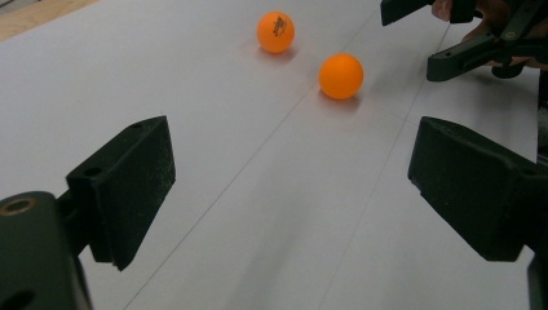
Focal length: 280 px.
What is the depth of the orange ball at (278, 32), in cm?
28.0
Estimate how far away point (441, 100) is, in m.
0.281
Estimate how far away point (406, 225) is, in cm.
19.6
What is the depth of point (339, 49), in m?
0.322
